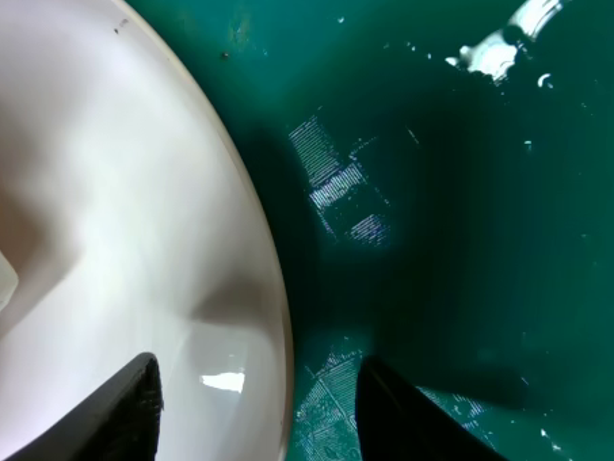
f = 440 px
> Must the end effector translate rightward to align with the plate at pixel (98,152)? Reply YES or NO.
NO
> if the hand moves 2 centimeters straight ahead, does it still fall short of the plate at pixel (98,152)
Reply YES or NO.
YES
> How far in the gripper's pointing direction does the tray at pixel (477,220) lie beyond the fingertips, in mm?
10
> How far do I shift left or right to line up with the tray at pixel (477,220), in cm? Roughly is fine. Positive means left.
-5
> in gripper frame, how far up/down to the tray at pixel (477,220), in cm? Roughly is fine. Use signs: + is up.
3
